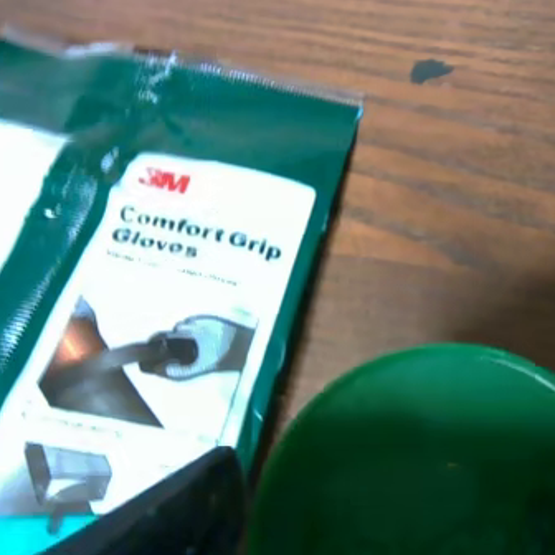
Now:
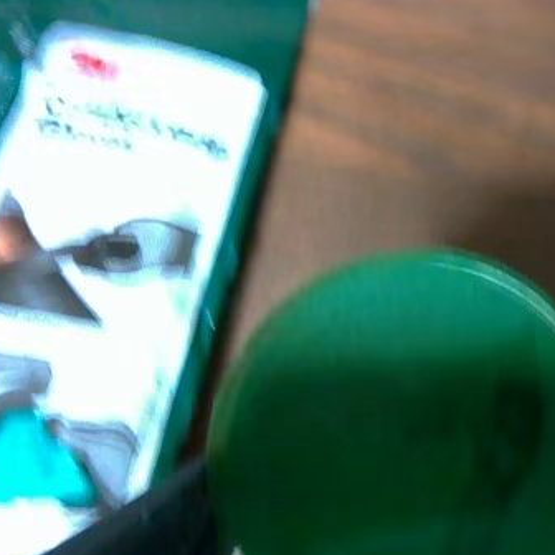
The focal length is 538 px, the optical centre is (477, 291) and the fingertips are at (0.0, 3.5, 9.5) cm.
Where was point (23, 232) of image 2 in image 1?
[93, 332]
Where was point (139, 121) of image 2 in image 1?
[202, 228]
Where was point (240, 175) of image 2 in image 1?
[291, 276]
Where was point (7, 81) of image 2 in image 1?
[89, 195]
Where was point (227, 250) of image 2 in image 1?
[277, 346]
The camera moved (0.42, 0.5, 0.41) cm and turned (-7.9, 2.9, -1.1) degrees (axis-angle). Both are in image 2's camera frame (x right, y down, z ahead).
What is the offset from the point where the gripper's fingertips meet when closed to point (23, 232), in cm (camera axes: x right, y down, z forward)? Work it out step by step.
Match in image 1: (93, 332)
Lens distortion: small
Without the rotation = (93, 332) rotated by (7.9, -2.9, 1.1) degrees = (50, 250)
Parallax in x = 50 - 23 = 27 px
Pixels from centre = 50 - 477 = -427 px
Depth = (focal length * move right - pixels from centre * move ahead) / parallax = (538 * 0.42 - (-427) * 0.41) / 27 = (225.96 - (-175.07)) / 27 = 401.03 / 27 = 14.9 cm
Right of the camera = (x - centre x) * depth / focal length = (23 - 477) * 14.9 / 538 = -12.6 cm
Down from the camera = (y - centre y) * depth / focal length = (232 - 291) * 14.9 / 538 = -1.6 cm
Offset = (right, down, depth) - fingertips = (-12.6, -1.6, 14.9) - (0.0, 3.5, 9.5) = (-12.6, -5.1, 5.4) cm
Between the fingers? no
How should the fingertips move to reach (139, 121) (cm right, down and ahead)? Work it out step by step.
Match in image 1: (202, 228)
Lens distortion: small, but the parallax is too slight for a reliable depth
Depth by eye: about 15.7 cm
Right of the camera = (x - centre x) * depth / focal length = (139 - 477) * 15.7 / 538 = -9.9 cm
Down from the camera = (y - centre y) * depth / focal length = (121 - 291) * 15.7 / 538 = -5.0 cm
Offset = (right, down, depth) - fingertips = (-9.9, -5.0, 15.7) - (0.0, 3.5, 9.5) = (-9.9, -8.5, 6.2) cm
Between the fingers? no
